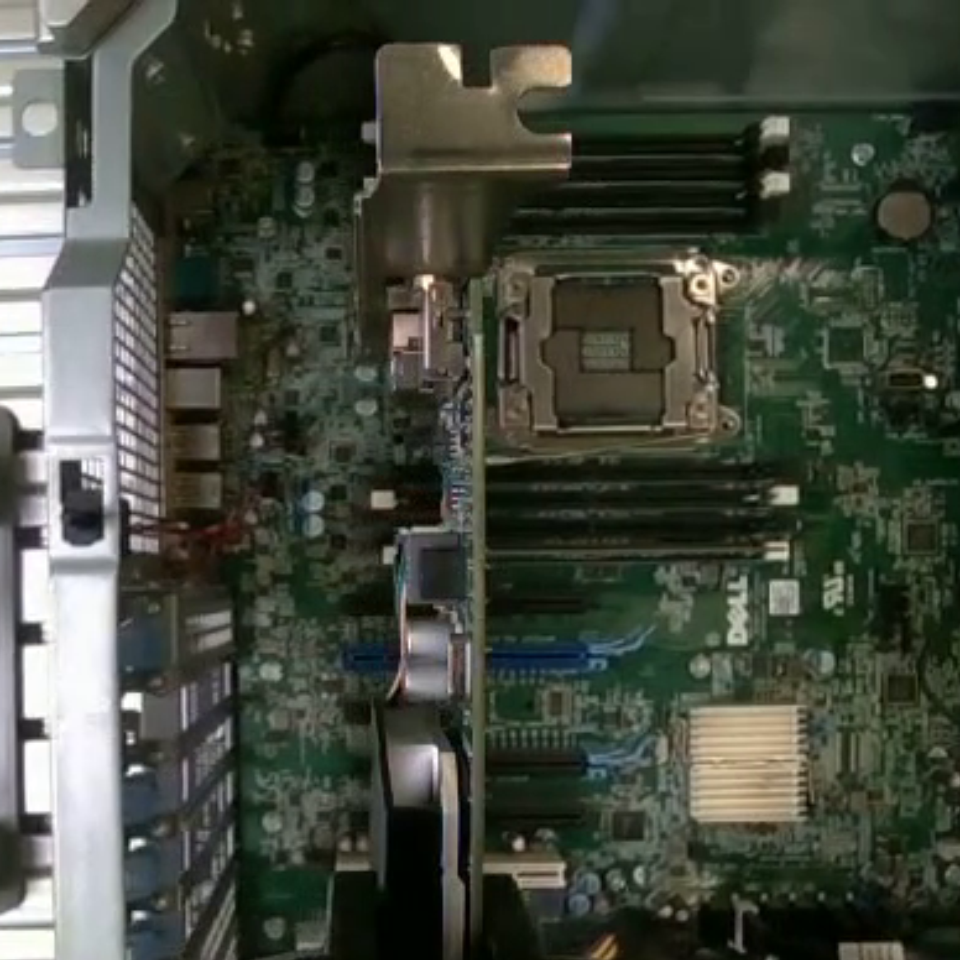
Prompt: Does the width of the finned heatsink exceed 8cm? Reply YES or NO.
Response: NO

